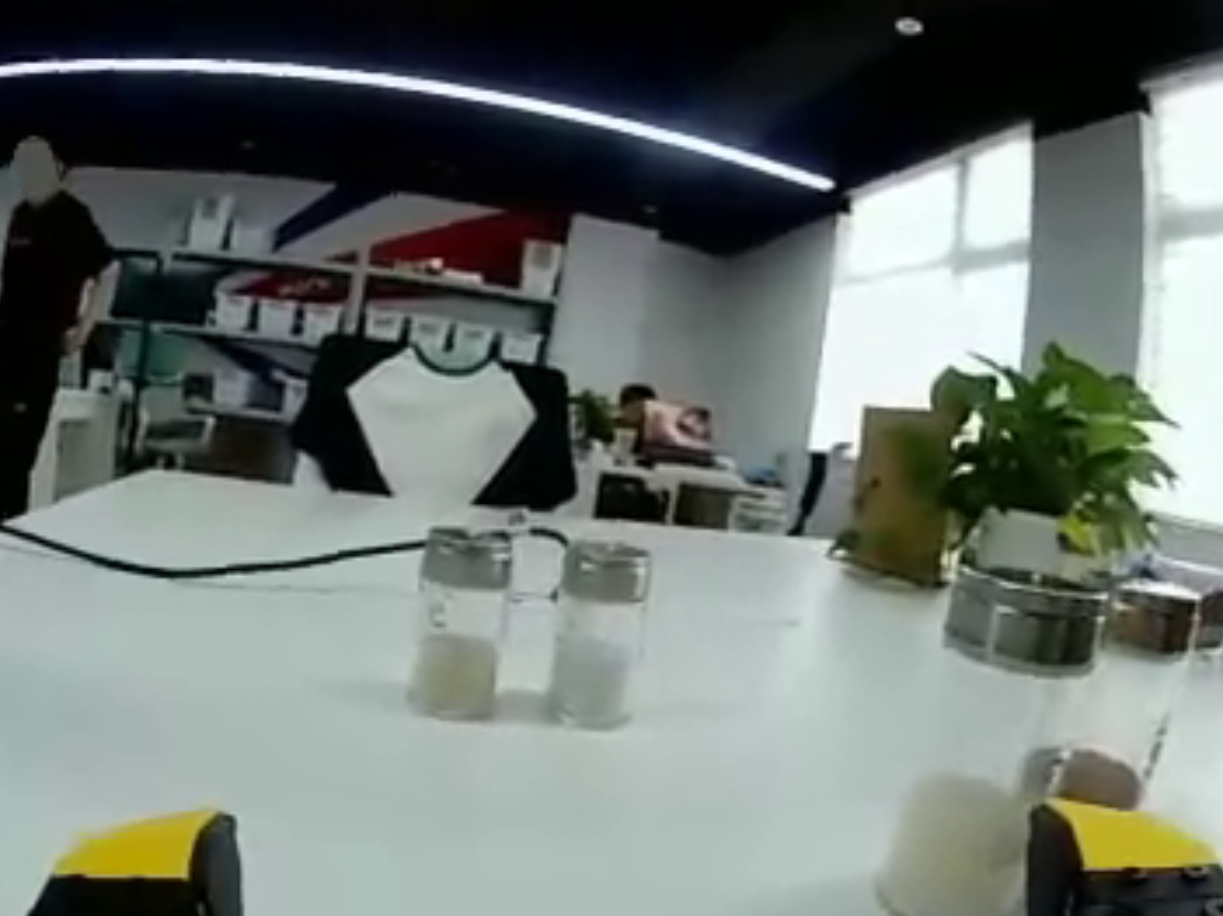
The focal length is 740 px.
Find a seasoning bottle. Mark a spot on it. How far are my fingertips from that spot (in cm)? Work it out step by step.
Where the fingertips would meet: pixel (625, 780), depth ≈ 12.4 cm
Seasoning bottle: pixel (465, 559), depth ≈ 33.8 cm
Forward = object depth - fingertip depth = 33.8 - 12.4 = 21.4 cm
Right of the fingertips ≈ -7.9 cm
Down from the fingertips ≈ -2.1 cm
Distance = √(forward² + right² + down²) = √(21.4² + (-7.9)² + (-2.1)²) = 22.9 cm
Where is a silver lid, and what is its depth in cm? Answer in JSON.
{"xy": [1029, 625], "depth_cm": 19.6}
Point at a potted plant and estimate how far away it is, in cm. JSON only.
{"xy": [1047, 461], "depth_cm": 84.8}
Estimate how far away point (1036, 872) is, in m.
0.09
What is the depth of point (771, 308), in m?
4.93
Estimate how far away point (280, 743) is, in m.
0.27
